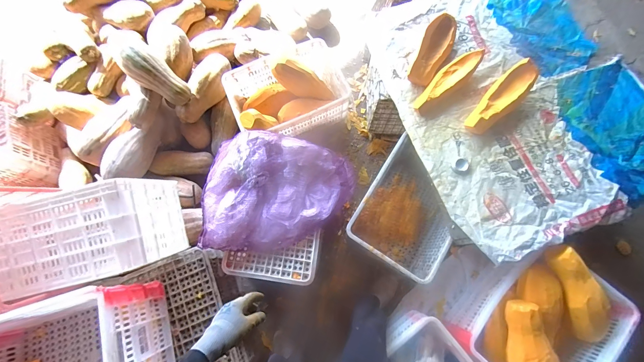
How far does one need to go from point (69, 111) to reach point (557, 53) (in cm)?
202.9

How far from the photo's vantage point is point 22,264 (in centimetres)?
82.8

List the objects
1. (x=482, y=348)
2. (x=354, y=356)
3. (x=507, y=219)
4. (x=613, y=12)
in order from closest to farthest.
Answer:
(x=354, y=356) < (x=507, y=219) < (x=482, y=348) < (x=613, y=12)

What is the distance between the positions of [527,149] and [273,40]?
1.220m

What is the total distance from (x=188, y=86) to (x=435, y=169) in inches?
43.18

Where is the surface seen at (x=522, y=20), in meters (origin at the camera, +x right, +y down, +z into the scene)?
(0.823, -0.660, 1.125)

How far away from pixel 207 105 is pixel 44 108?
2.504ft

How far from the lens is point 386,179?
1325 mm

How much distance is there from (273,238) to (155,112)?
2.583ft

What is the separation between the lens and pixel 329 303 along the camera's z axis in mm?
1228

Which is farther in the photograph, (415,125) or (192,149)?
(192,149)

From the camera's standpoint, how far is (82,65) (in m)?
1.339

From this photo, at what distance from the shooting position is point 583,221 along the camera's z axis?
0.910 meters

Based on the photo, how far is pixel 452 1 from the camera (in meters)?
1.164

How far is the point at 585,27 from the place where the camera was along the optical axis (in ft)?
3.534

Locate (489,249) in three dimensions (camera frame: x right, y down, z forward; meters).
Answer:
(0.560, 0.227, 0.915)

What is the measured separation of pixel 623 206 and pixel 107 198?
5.404ft

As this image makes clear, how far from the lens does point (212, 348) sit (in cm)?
45.0

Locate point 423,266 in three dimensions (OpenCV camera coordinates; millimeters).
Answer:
(404, 340, 1093)

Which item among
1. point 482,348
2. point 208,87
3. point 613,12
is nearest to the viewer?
point 482,348

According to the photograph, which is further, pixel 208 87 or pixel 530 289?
pixel 208 87

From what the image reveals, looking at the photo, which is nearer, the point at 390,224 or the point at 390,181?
the point at 390,224

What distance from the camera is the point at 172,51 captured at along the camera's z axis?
121.6 centimetres
